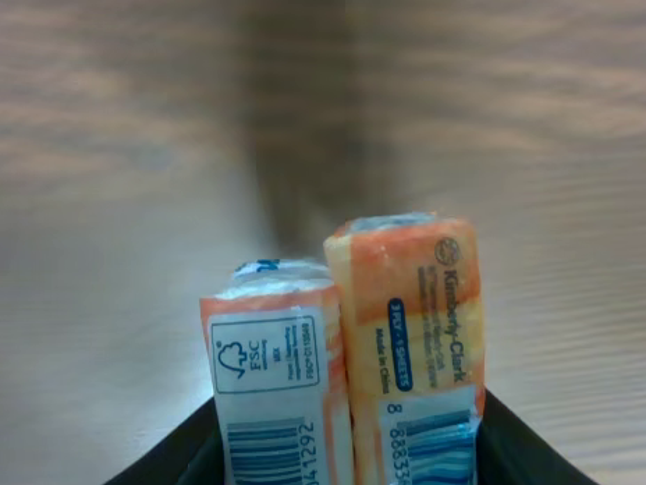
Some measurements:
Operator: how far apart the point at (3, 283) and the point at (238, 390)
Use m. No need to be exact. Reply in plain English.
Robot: The distance is about 0.16 m.
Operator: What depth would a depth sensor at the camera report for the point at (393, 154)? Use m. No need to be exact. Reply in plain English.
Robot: Approximately 0.19 m.
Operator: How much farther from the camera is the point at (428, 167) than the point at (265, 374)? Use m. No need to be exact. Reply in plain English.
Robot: Roughly 0.12 m farther from the camera.
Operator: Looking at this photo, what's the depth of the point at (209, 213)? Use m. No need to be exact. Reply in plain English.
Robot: Close to 0.19 m.
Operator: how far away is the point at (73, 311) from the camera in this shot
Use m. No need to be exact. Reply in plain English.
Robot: It's about 0.19 m away.
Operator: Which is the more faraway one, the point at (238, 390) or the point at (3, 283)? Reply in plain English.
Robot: The point at (3, 283) is the more distant one.
